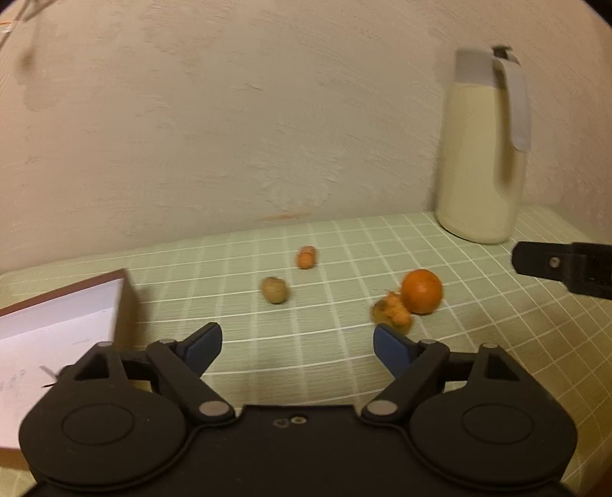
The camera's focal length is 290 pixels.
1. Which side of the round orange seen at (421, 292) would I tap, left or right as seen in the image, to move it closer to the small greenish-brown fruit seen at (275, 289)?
right
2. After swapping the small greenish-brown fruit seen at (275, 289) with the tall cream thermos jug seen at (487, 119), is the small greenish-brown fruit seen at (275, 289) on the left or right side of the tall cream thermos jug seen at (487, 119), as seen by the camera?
right
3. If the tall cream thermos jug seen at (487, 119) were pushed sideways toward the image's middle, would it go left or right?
left
